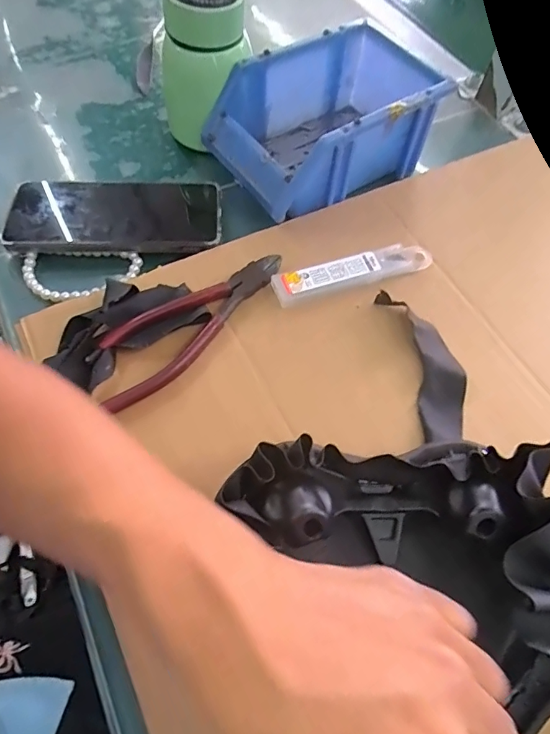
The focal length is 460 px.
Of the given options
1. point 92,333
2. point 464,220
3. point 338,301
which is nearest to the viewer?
point 92,333

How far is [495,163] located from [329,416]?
28.3cm

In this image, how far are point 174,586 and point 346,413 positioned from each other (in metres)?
0.185

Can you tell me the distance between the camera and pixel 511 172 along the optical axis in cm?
40.2

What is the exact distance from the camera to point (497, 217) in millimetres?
382

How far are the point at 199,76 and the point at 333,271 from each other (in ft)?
0.716

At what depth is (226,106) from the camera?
1.301 feet

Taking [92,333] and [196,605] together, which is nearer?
[196,605]

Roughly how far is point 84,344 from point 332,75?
0.348 m

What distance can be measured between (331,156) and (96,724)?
48.4 centimetres

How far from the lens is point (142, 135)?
1.477 ft

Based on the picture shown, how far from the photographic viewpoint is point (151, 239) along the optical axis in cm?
35.4

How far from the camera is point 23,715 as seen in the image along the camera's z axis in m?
0.311

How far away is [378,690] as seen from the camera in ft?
0.430

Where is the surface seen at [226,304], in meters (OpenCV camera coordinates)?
(-0.034, -0.044, 0.325)

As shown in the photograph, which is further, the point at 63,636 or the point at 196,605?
the point at 63,636

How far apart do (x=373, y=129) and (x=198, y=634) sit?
0.354 metres

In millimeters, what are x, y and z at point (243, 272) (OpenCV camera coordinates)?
(-23, -69, 337)

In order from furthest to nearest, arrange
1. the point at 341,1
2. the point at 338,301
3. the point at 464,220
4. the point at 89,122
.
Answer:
the point at 341,1, the point at 89,122, the point at 464,220, the point at 338,301

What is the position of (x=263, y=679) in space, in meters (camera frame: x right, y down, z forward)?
(-0.003, 0.087, 0.128)

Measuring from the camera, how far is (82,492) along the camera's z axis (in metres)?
0.155

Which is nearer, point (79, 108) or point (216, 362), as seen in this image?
point (216, 362)

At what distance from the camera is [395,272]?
34.3cm
